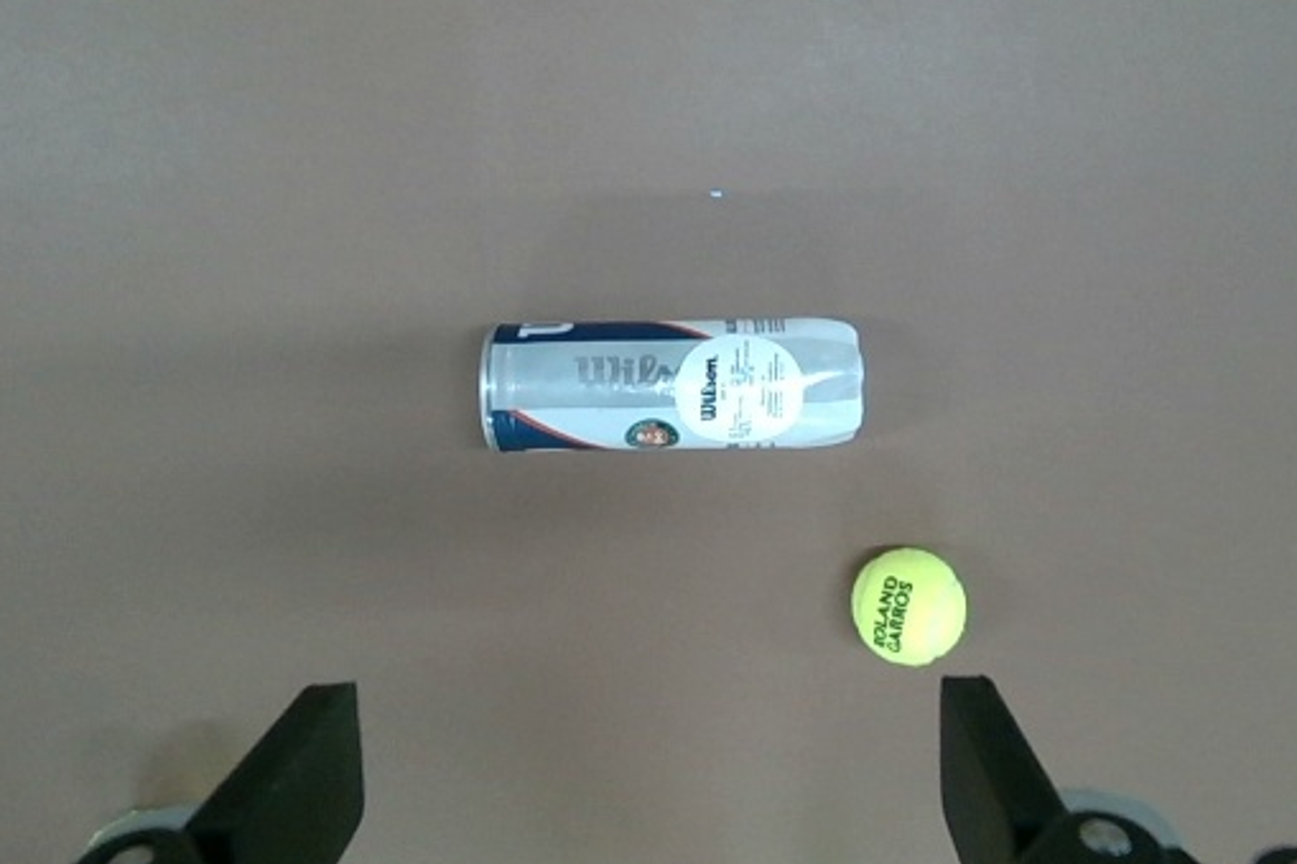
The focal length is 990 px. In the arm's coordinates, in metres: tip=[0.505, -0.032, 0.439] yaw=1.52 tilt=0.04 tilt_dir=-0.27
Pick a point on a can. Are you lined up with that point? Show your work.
Can: at (673, 386)
Spot straight below the gripper: (696, 335)
Error right in the picture ≈ -0.013 m
Error up in the picture ≈ -0.025 m
Picture right, in the arm's axes = (cos(yaw), sin(yaw)) = (cos(1.52), sin(1.52)) = (0.051, 0.999)
Picture up, in the arm's axes = (-sin(yaw), cos(yaw)) = (-0.999, 0.051)
Move = error right × picture right + error up × picture up = -0.013 × (0.051, 0.999) + (-0.025) × (-0.999, 0.051) = (0.024, -0.014) m
Target = tip + move = (0.505, -0.032) + (0.024, -0.014) = (0.529, -0.046) m
Distance to move = √(0.024² + (-0.014)²) = 0.028 m
Lined up (within 0.02 m)? 0.028 ≥ 0.02, so no
